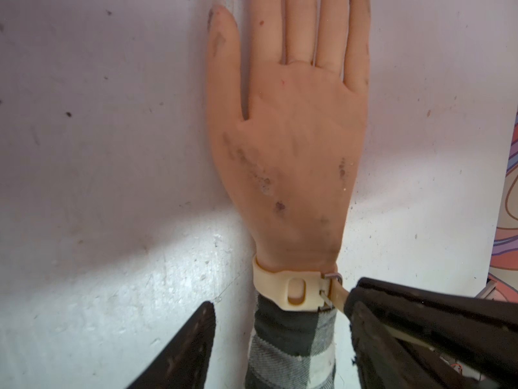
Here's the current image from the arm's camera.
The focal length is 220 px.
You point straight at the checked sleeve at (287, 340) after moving 0.005m right and 0.039m down.
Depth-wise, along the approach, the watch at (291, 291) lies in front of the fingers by 0.024m.
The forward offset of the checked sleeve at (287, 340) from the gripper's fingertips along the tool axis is 0.013m.
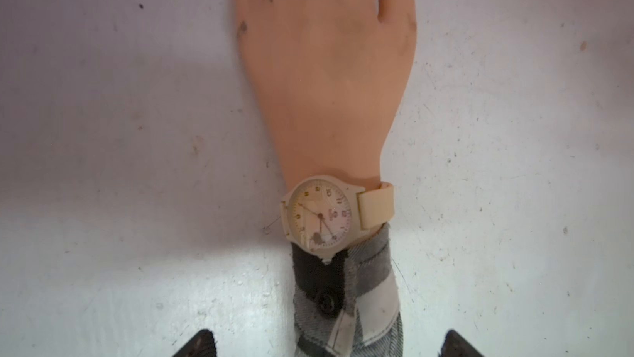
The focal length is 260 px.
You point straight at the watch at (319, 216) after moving 0.001m left and 0.033m up.
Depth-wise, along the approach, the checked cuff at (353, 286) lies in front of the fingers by 0.022m.
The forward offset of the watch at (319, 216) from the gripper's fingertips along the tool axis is 0.032m.
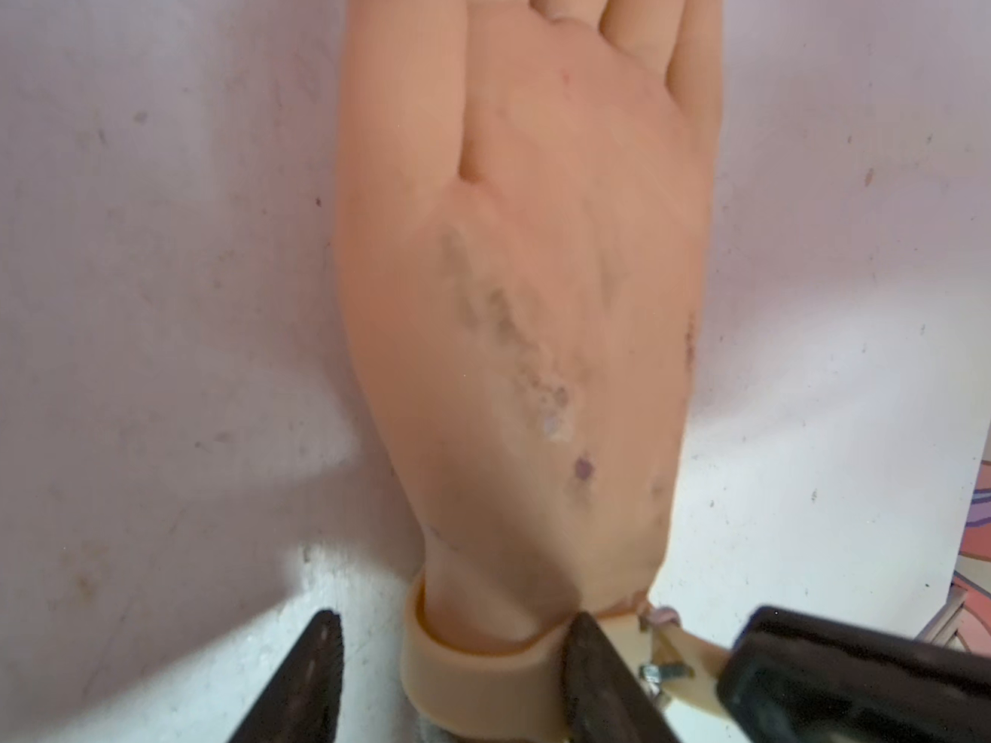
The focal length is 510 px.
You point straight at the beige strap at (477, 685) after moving 0.007m right and 0.004m down.
